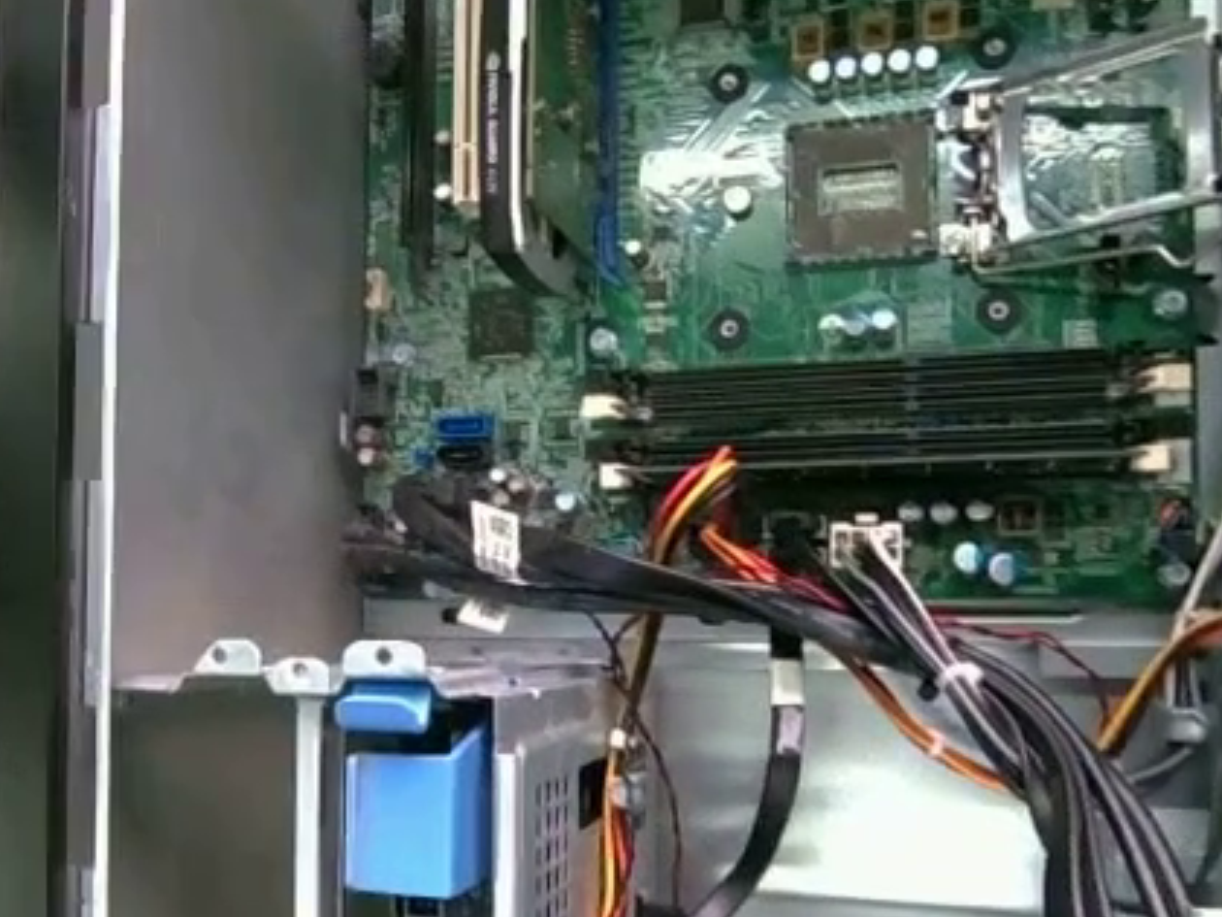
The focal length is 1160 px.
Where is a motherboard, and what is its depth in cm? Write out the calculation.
Position in the image: (755, 167)
Opposite edges: (370, 241), (1191, 241)
Size in pixels = 1191 - 370 = 821 px
Physical size ≈ 24.1 cm
Distance from the camera = focal length · physical size / size in pixels = 1160 · 24.1 / 821 = 34.1 cm
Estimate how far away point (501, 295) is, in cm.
36.4
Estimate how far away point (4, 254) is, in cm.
22.9
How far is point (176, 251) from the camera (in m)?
0.28
